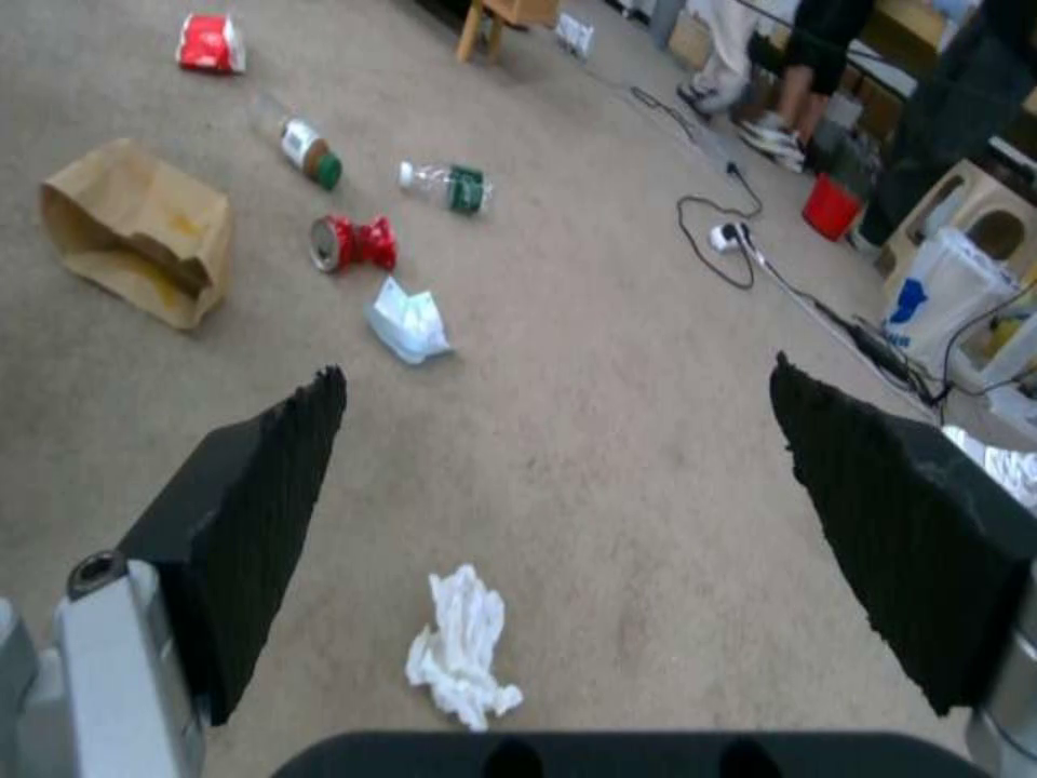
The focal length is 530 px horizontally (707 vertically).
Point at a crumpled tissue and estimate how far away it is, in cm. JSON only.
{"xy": [459, 649], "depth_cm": 46.9}
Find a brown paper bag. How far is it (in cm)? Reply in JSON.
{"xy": [140, 233], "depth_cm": 55.8}
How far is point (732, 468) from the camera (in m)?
0.872
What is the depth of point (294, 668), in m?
0.424
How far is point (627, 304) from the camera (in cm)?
106.3
